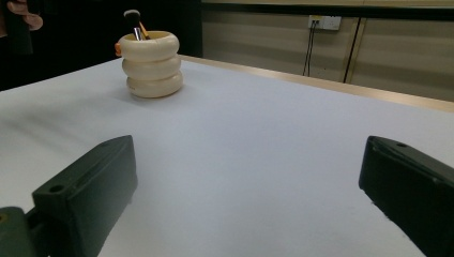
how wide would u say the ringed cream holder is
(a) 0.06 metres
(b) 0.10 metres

b

